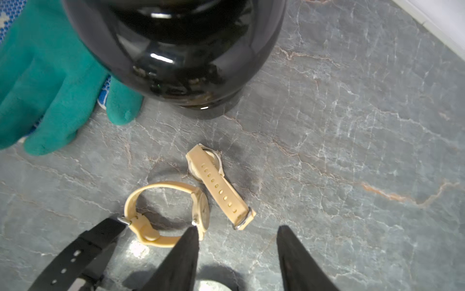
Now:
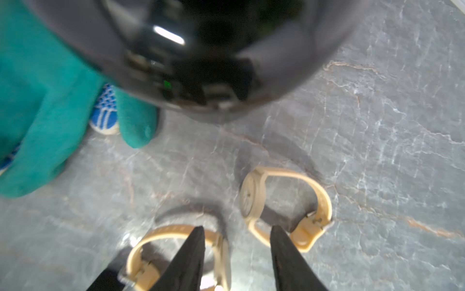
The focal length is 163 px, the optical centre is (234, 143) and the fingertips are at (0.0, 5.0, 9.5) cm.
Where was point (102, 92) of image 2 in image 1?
[108, 78]
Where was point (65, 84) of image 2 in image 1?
[81, 70]
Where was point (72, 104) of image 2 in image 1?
[85, 86]
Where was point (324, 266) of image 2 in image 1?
[291, 222]
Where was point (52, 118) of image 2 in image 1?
[69, 95]
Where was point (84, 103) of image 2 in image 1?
[94, 85]
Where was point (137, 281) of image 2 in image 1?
[131, 223]
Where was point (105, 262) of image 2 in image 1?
[107, 213]
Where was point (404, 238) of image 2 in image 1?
[360, 201]
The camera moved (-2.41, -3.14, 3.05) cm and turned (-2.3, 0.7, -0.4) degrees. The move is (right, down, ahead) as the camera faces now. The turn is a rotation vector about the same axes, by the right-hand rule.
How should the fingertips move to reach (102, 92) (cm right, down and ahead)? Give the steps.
Same point in image 1: (108, 78)
Lens distortion: small
Without the rotation = (108, 78) rotated by (2.3, -0.7, 0.4) degrees = (103, 69)
Disparity in y = 69 - 92 = -23 px
Pixels from centre = 69 - 143 = -74 px
Depth = (focal length * move down - pixels from centre * move ahead) / disparity = (163 * (-3.14) - (-74) * 3.05) / (-23) = (-511.82 - (-225.7)) / (-23) = -286.12 / (-23) = 12.4 cm
Right of the camera: about -10.1 cm
Down from the camera: about -3.6 cm
Offset = (right, down, depth) - fingertips = (-10.1, -3.6, 12.4) - (0.0, 5.0, 9.5) = (-10.1, -8.6, 2.9) cm
Is that point where the fingertips would close? no
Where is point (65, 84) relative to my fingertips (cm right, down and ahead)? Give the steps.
Same point in image 1: (81, 70)
Lens distortion: small, but non-square pixels can throw off triangulation
Estimated depth: about 10.9 cm
Right of the camera: about -11.3 cm
Down from the camera: about -3.7 cm
Offset = (right, down, depth) - fingertips = (-11.3, -3.7, 10.9) - (0.0, 5.0, 9.5) = (-11.3, -8.7, 1.4) cm
Is that point where the fingertips would close? no
